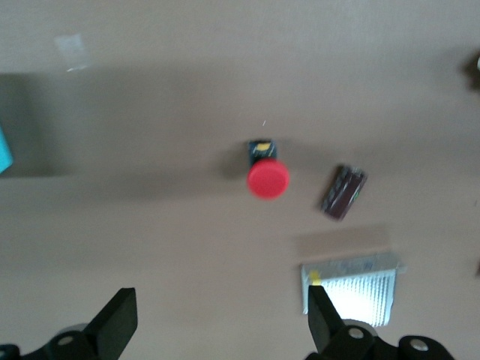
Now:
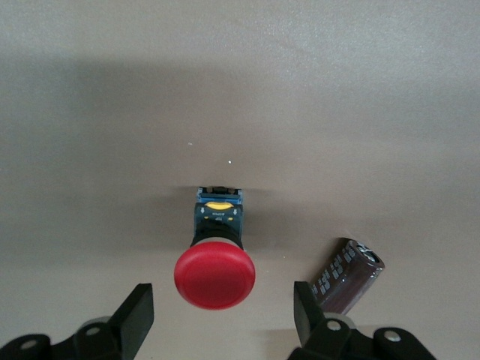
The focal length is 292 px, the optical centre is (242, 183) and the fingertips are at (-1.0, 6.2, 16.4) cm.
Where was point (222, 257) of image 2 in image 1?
[270, 168]
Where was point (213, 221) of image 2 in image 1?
[260, 156]
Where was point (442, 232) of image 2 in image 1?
[405, 152]
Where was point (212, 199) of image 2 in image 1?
[258, 143]
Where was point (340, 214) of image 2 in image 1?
[336, 148]
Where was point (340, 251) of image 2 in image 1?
[339, 174]
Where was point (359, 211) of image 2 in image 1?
[348, 144]
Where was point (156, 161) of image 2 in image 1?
[220, 128]
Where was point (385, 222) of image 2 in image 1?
[366, 150]
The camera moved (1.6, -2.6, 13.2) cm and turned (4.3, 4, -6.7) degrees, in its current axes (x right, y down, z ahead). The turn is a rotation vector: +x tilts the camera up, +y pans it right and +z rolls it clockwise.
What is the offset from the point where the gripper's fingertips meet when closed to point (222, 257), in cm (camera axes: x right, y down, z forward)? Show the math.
In image 1: (270, 168)
Lens distortion: small
Without the rotation = (270, 168) rotated by (-4.3, -4, 6.7) degrees = (250, 192)
Parallax in y = 192 - 257 = -65 px
Pixels from centre = 192 - 183 = 9 px
Depth = (focal length · move down - pixels from centre · move ahead) / parallax = (292 · (-2.6) - 9 · 13.2) / (-65) = (-759.2 - 118.8) / (-65) = -878 / (-65) = 13.5 cm
Right of the camera = (x - centre x) · depth / focal length = (222 - 242) · 13.5 / 292 = -0.9 cm
Down from the camera = (y - centre y) · depth / focal length = (257 - 183) · 13.5 / 292 = 3.4 cm
From the fingertips = (right, down, depth) - fingertips = (-0.9, 3.4, 13.5) - (-1.0, 6.2, 16.4) = (0.1, -2.8, -2.9) cm
Between the fingers? no
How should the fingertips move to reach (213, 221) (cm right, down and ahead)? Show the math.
In image 1: (260, 156)
Lens distortion: small
Without the rotation = (260, 156) rotated by (-4.3, -4, 6.7) degrees = (241, 179)
Parallax in y = 179 - 221 = -42 px
Pixels from centre = 179 - 183 = -4 px
Depth = (focal length · move down - pixels from centre · move ahead) / parallax = (292 · (-2.6) - (-4) · 13.2) / (-42) = (-759.2 - (-52.8)) / (-42) = -706.4 / (-42) = 16.8 cm
Right of the camera = (x - centre x) · depth / focal length = (213 - 242) · 16.8 / 292 = -1.7 cm
Down from the camera = (y - centre y) · depth / focal length = (221 - 183) · 16.8 / 292 = 2.2 cm
From the fingertips = (right, down, depth) - fingertips = (-1.7, 2.2, 16.8) - (-1.0, 6.2, 16.4) = (-0.7, -4.0, 0.4) cm
Between the fingers? no
